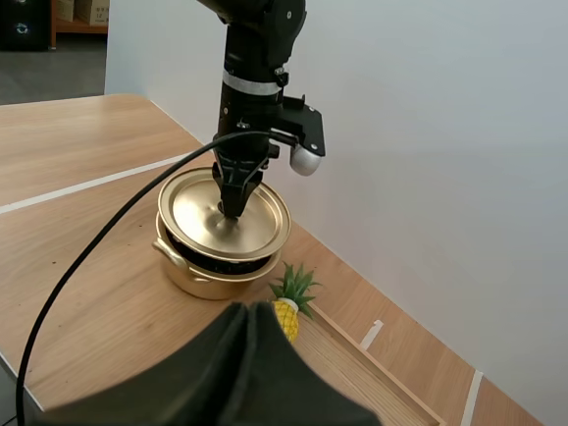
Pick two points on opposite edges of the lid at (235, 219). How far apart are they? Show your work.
Actual span ~ 16.5 cm
Opposite edges: (159, 197), (287, 235)
Span in pixels = sqrt((287 - 159)**2 + (235 - 197)**2) = 134 px
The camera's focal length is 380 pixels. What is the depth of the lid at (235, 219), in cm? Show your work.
Depth = focal length * actual span / span in pixels = 380 * 16.5 / 134 = 46.8 cm
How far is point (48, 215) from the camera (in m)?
0.492
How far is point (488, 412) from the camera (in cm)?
53.3
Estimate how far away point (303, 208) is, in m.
0.672
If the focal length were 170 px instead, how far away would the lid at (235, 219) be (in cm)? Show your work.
Depth = focal length * actual span / span in pixels = 170 * 16.5 / 134 = 20.9 cm
